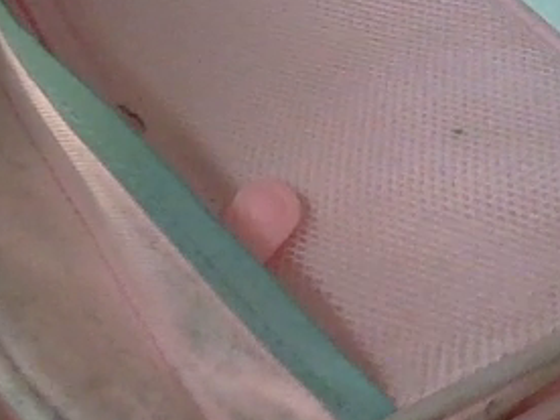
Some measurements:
Query: I need to know which is nearer the camera, point (260, 311) or point (492, 149).
Result: point (260, 311)
Query: How far off is point (299, 270) from whoever took this picture? (Unit: meters) Digits only.
Result: 0.164
Query: 0.1 m: is point (193, 278) farther than that from the camera? Write 1 for yes and 0 for no.
Result: 1
Query: Tell me the distance between the camera and point (374, 287). (Unit: meters) Digits only.
Result: 0.161
Query: Seen from the camera, which is farther off, point (203, 309) or point (384, 23)?
Result: point (384, 23)
Query: Work out how far point (374, 287) is from point (203, 309). (Unit: meters) Digits only.
Result: 0.036
Query: Can you estimate how far point (492, 149) is from point (384, 23)? (Unit: meters) Digits only.
Result: 0.050
